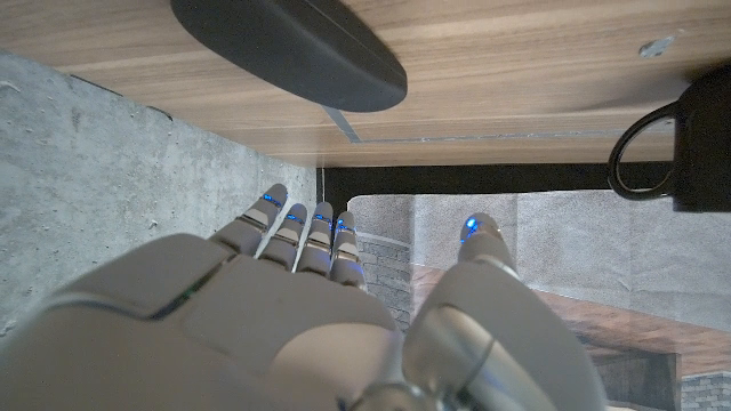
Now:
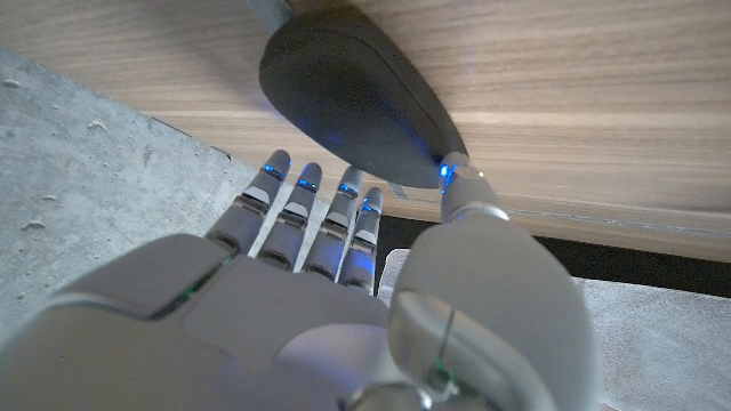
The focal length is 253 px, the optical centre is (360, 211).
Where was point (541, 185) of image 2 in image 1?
[467, 103]
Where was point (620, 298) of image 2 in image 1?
[544, 204]
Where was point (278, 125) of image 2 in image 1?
[216, 67]
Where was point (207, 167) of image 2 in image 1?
[147, 129]
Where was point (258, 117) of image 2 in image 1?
[193, 59]
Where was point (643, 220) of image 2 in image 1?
[552, 129]
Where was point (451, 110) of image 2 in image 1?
[374, 28]
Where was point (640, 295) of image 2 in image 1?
[558, 199]
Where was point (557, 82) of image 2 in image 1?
out of view
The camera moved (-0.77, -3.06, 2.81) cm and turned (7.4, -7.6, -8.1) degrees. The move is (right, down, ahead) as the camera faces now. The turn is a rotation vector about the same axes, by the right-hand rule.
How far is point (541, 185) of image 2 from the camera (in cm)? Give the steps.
In image 1: (467, 103)
Lens distortion: small, but non-square pixels can throw off triangulation
Estimated depth: about 24.5 cm
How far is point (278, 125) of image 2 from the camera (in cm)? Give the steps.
In image 1: (216, 67)
Lens distortion: small, but non-square pixels can throw off triangulation
Estimated depth: about 21.7 cm
